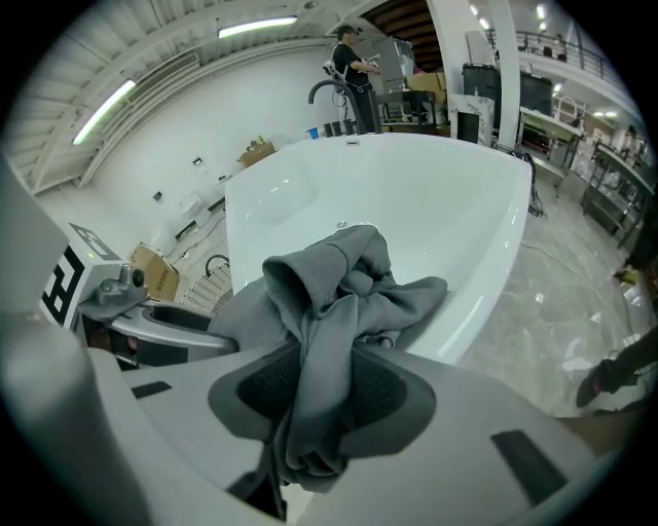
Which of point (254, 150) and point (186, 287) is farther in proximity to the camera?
point (254, 150)

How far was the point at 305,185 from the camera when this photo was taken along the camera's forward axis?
47.15 inches

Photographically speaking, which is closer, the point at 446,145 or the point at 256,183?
the point at 446,145

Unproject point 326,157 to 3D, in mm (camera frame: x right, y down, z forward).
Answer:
(12, -724, 889)

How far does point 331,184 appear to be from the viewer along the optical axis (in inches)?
39.54

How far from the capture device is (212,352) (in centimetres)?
9.6

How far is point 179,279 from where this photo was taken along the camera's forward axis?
5.001ft

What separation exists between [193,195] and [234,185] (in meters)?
2.566

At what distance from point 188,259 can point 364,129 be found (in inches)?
97.06

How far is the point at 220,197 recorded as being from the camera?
293.1 cm

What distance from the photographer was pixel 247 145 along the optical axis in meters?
2.572

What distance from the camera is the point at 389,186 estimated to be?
0.627 metres

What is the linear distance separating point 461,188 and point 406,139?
0.893 feet

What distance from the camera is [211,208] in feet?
9.590

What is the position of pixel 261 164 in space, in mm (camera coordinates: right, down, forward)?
(-498, -820, 1047)

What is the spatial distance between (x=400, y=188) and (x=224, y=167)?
3.648 metres

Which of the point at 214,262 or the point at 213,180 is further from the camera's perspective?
the point at 213,180
